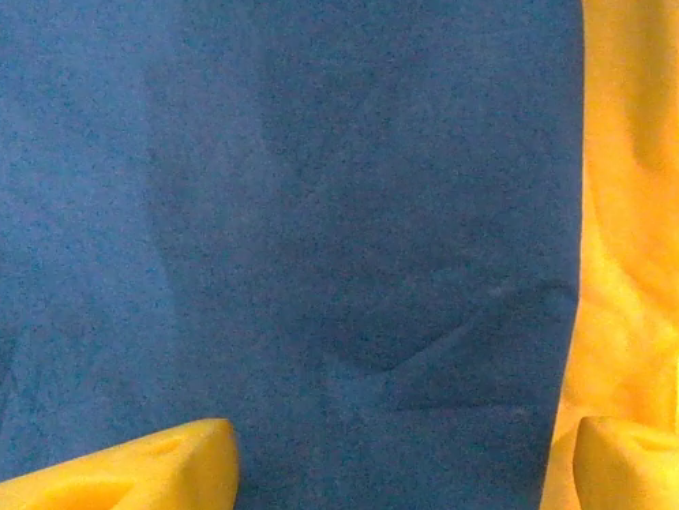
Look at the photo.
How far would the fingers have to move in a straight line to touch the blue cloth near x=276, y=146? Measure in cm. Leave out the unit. 6.0
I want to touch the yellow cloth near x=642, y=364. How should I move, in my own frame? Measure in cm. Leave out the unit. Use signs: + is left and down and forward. (-4.3, -1.0, 0.9)
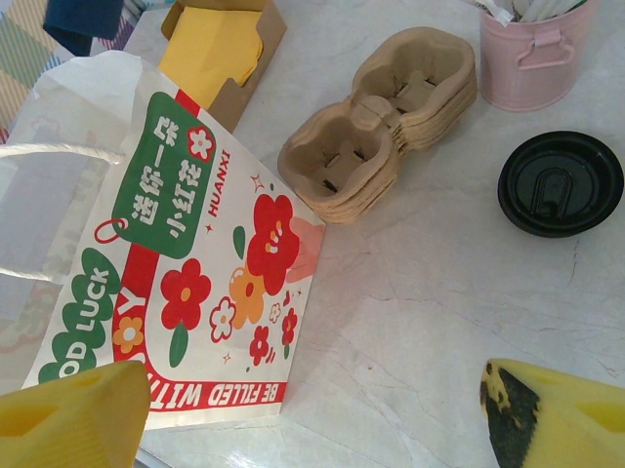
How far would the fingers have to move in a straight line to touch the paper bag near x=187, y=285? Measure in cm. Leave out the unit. 17.3
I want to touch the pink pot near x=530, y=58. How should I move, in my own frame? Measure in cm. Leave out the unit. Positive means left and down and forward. (-19.5, -6.4, 30.6)
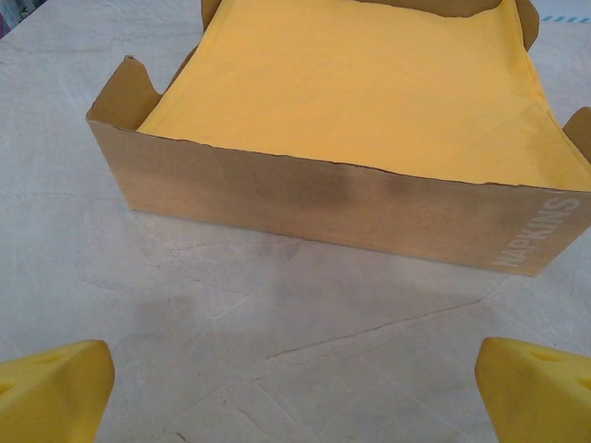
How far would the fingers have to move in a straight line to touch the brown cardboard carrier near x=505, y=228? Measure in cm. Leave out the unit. 10.8
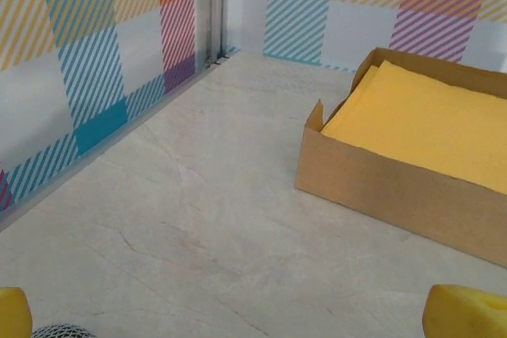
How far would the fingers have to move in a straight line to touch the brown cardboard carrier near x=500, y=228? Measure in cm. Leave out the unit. 22.8
